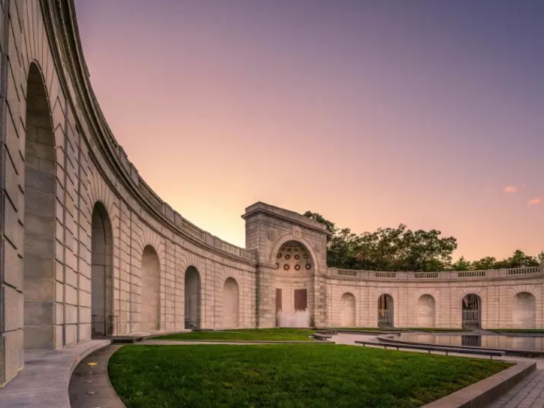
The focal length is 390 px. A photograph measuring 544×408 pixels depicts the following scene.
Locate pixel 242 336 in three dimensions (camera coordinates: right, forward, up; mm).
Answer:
(-1455, 19384, -6650)

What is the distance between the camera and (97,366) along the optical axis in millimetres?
7657

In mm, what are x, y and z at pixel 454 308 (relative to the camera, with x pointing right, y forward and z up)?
(20051, 40971, -11517)

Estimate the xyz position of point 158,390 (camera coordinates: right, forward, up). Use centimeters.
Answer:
(-165, 569, -272)

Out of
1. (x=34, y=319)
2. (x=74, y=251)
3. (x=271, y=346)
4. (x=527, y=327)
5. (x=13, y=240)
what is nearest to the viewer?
(x=13, y=240)

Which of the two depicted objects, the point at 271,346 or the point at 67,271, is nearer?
the point at 67,271

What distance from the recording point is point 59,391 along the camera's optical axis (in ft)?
14.9

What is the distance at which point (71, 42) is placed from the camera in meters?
10.4

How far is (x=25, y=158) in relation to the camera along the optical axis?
9089mm

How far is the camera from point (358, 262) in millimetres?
52931

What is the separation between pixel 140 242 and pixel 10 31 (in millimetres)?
14167

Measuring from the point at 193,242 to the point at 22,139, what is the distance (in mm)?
19304

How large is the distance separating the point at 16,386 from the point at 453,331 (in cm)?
3176

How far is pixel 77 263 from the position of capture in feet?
35.2

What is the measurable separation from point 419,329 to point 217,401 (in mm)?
33997

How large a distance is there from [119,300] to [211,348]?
20.2 feet

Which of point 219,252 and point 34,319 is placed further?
point 219,252

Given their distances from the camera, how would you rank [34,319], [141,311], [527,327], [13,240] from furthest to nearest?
[527,327] > [141,311] > [34,319] > [13,240]

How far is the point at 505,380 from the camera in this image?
7.79 metres

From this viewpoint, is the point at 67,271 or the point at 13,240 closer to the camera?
the point at 13,240

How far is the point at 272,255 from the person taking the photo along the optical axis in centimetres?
3541

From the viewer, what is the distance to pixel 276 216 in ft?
118

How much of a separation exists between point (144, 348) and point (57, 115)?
6.52 m
